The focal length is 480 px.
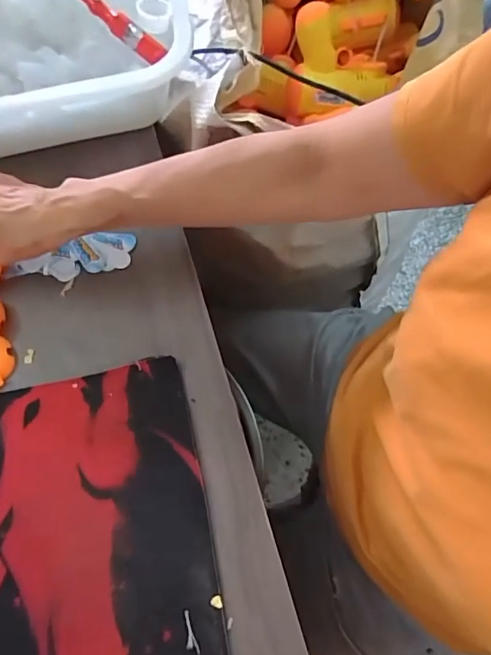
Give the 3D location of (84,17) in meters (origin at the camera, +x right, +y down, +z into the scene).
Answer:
(-0.148, -0.283, 0.449)

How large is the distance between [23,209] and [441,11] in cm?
49.8

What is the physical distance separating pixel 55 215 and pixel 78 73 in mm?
162

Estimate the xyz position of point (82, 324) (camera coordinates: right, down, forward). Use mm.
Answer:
(-143, -1, 418)

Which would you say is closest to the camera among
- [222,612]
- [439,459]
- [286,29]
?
[439,459]

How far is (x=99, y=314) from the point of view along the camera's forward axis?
1.379 ft

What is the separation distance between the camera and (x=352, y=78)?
616 millimetres

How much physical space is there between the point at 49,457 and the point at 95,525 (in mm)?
66

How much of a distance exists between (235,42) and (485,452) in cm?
51.9

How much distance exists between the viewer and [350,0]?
0.663 meters

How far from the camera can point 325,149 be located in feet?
1.119

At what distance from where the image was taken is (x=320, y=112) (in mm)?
616

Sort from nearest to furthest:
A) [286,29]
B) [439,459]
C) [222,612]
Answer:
1. [439,459]
2. [222,612]
3. [286,29]

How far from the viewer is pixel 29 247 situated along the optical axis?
1.235 ft

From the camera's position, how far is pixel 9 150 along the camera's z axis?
18.40 inches

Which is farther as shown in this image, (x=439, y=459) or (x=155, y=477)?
(x=155, y=477)

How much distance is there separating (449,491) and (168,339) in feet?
0.799

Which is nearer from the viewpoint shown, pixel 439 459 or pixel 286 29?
pixel 439 459

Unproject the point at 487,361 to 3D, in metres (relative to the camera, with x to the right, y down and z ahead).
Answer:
(0.119, 0.018, 0.233)

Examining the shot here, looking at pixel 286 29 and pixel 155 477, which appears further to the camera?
pixel 286 29

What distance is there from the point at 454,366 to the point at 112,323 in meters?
0.280

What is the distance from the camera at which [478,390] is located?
0.779 feet

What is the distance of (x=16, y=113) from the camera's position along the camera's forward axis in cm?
41.4
